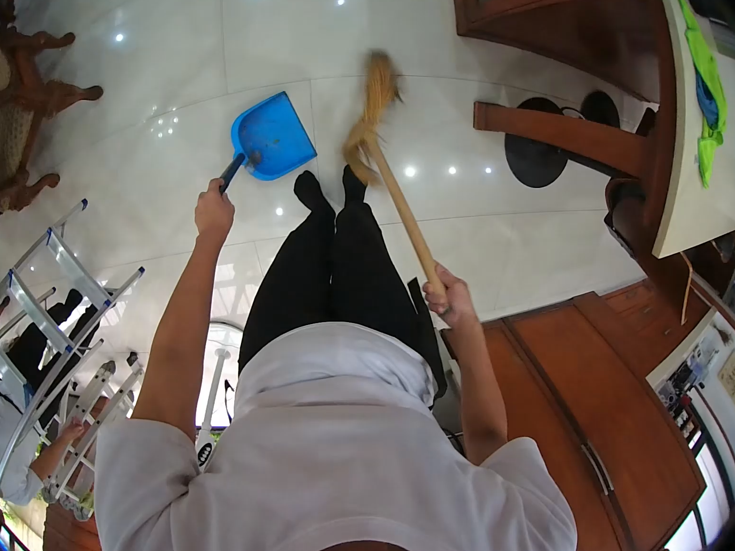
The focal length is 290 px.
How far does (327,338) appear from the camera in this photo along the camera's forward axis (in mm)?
363

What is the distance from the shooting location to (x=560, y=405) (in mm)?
1003

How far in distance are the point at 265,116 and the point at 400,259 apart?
0.680 meters

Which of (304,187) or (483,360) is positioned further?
(304,187)

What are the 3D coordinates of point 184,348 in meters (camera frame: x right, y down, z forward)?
(-0.204, 0.084, 0.273)

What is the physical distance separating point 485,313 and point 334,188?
3.525 feet

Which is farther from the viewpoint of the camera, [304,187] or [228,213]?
[304,187]

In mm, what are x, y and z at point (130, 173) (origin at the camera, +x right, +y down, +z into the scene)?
(-1472, -631, 1280)

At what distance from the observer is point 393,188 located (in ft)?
2.059

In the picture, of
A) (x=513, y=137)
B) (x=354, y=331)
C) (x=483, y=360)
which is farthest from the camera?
(x=513, y=137)

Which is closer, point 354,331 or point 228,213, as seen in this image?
point 354,331

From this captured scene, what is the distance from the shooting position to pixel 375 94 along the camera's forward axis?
0.769 m

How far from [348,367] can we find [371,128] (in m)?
0.686

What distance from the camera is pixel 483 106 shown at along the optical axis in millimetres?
929

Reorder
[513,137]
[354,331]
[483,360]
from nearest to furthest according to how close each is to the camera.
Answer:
[354,331], [483,360], [513,137]

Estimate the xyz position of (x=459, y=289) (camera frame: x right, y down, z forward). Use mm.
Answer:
(159, 24, 485)

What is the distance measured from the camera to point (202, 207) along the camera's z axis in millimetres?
423

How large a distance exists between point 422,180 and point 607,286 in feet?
5.719

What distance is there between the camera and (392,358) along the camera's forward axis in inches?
14.73

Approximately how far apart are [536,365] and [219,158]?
1654 mm

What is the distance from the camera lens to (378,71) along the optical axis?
75.0cm

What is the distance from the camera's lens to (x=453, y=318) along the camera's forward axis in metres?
0.480

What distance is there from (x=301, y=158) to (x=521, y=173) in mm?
891
